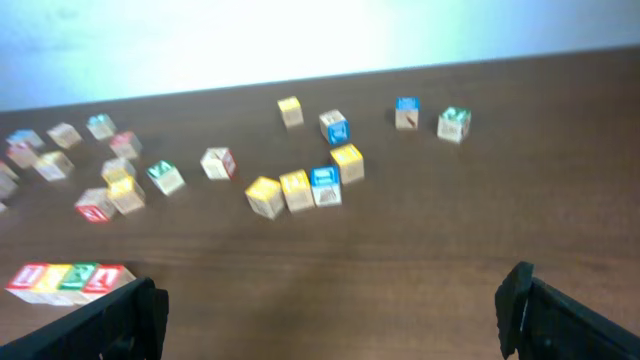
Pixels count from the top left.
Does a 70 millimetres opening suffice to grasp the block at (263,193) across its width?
yes

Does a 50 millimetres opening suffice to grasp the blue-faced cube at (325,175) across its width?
yes

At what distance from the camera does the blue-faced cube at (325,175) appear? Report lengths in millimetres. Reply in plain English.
Measured from the camera, the blue-faced cube at (325,175) is 370 millimetres away.

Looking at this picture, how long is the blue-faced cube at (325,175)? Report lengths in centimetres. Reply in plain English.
The span of the blue-faced cube at (325,175) along its longest direction is 4.4 centimetres.

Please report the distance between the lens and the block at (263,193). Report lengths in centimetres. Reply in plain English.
Relative to the camera, the block at (263,193) sits at a depth of 36.6 centimetres.

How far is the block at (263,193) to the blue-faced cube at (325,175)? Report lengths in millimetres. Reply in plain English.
The direct distance between the block at (263,193) and the blue-faced cube at (325,175) works out to 73 millimetres.

